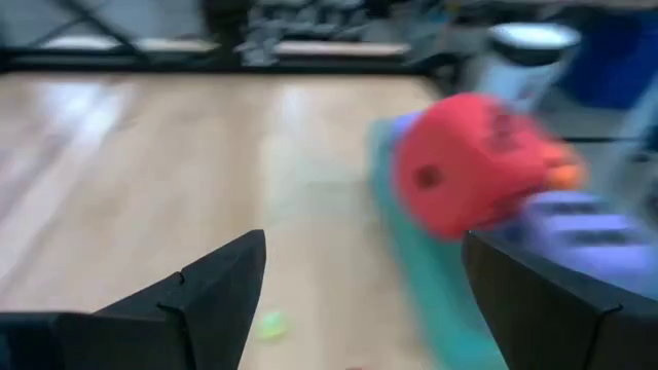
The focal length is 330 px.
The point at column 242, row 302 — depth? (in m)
0.086 m
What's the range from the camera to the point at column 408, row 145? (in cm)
24.2 cm
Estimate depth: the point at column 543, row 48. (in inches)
82.4 in
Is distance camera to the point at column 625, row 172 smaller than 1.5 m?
no
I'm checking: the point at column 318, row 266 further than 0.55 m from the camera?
no
